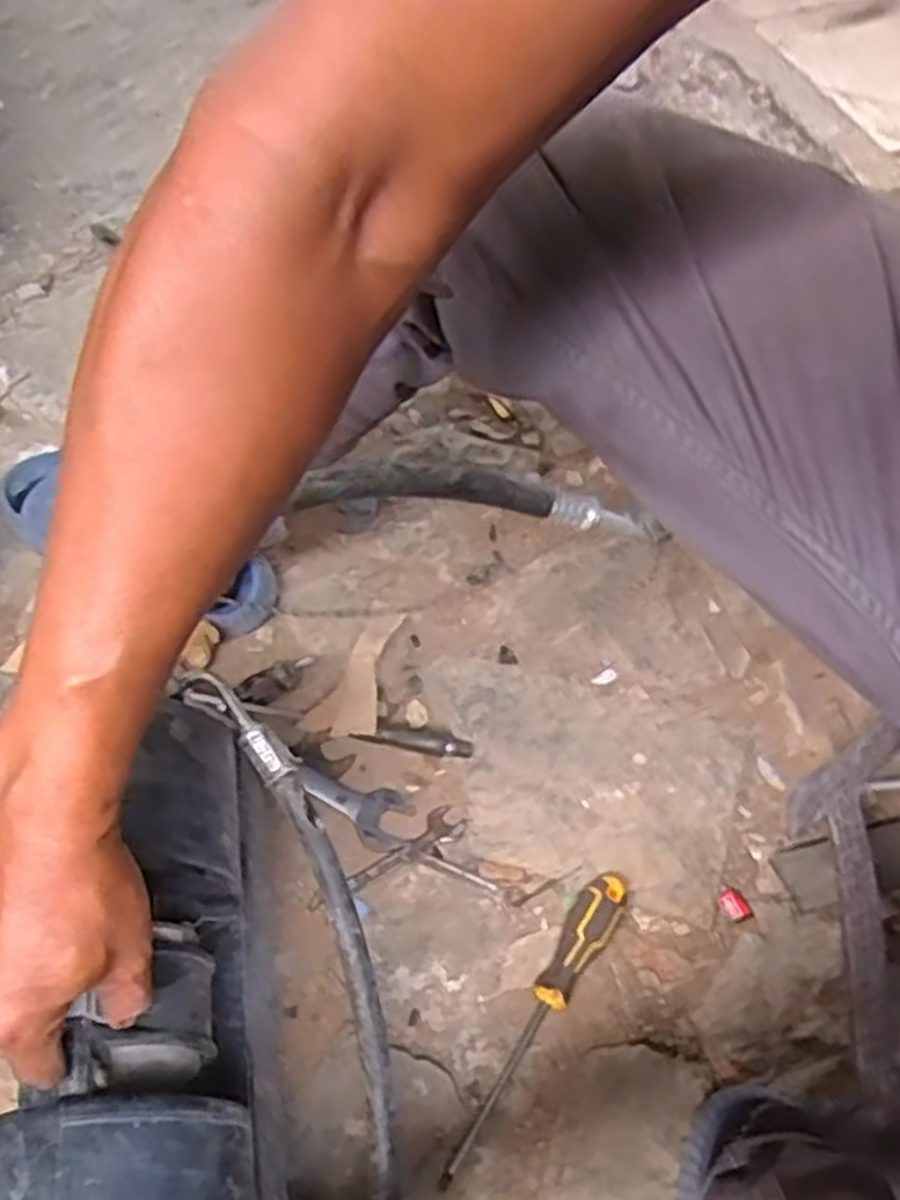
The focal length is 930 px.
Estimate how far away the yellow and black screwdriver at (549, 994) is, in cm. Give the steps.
Edge pixels: (621, 876), (439, 1180)
Actual span parallel to the image plane: about 25.7 cm
Apparent span = sqrt((621 - 439)^2 + (1180 - 876)^2) = 354 px
Depth = focal length * actual span / apparent span = 930 * 25.7 / 354 = 67.5 cm
